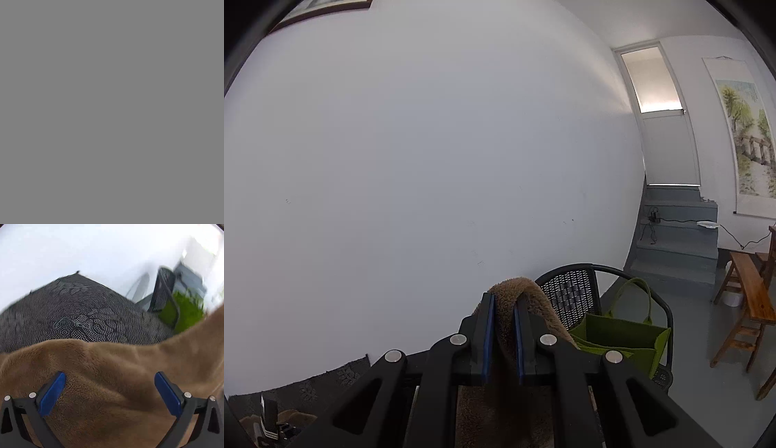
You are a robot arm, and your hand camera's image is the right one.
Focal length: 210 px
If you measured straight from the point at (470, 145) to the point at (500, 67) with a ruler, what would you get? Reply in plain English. As the crow flies, the point at (470, 145) to the point at (500, 67) is 385 millimetres.
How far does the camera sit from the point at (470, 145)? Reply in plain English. The range from the camera to the point at (470, 145) is 589 millimetres.
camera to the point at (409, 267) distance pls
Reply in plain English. The photo places the point at (409, 267) at a depth of 508 millimetres.
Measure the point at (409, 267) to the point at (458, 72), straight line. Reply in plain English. From the point at (409, 267) to the point at (458, 72) it is 611 millimetres.
